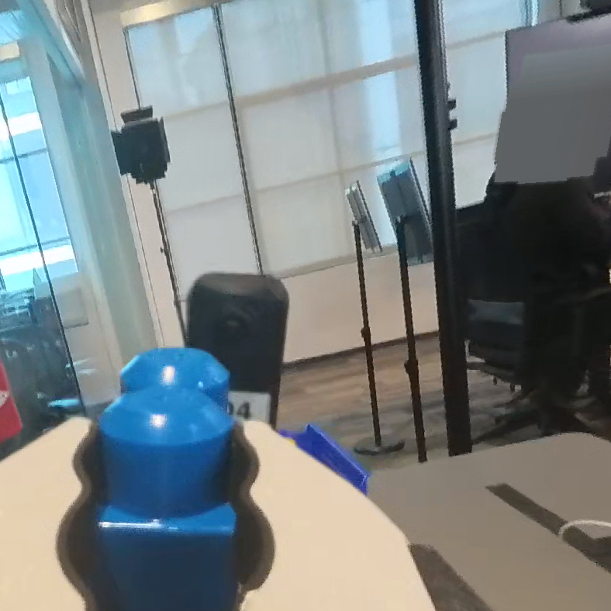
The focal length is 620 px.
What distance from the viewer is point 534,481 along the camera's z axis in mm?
770

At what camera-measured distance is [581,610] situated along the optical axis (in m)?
0.51

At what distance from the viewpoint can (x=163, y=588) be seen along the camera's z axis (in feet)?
0.37

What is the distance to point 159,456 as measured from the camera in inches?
4.52

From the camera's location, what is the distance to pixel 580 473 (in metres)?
0.78

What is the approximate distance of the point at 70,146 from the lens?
15.250ft

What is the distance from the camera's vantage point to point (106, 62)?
5.08m

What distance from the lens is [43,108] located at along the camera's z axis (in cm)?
440.7

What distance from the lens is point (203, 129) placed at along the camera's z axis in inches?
211.00
